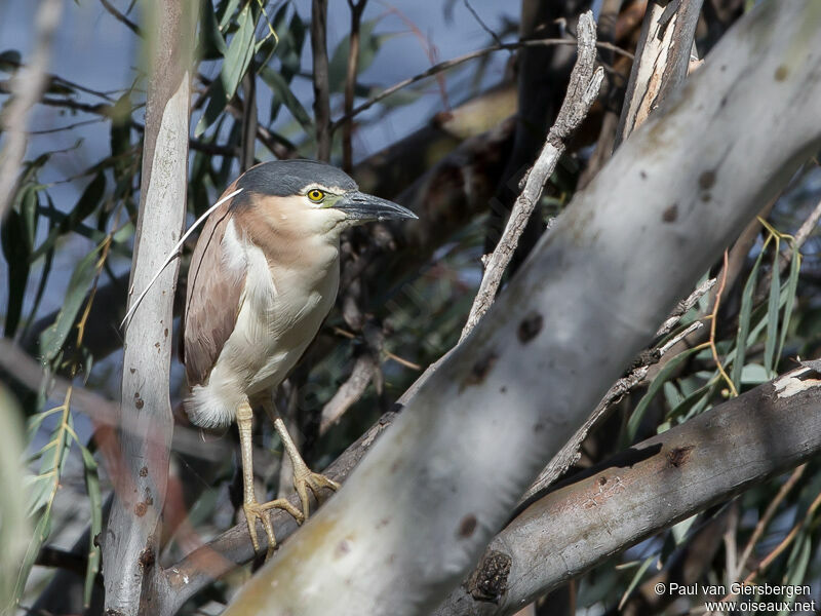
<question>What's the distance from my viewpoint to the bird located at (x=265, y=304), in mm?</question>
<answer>1357 millimetres</answer>
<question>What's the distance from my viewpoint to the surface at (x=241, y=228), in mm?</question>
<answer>1362 millimetres</answer>
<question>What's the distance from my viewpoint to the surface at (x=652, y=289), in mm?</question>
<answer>857 millimetres</answer>
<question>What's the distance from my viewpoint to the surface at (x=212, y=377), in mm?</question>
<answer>1423 millimetres</answer>
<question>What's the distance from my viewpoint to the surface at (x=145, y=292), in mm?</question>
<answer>1086 millimetres</answer>
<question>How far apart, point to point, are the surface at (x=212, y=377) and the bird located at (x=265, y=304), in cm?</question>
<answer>11.7 centimetres</answer>
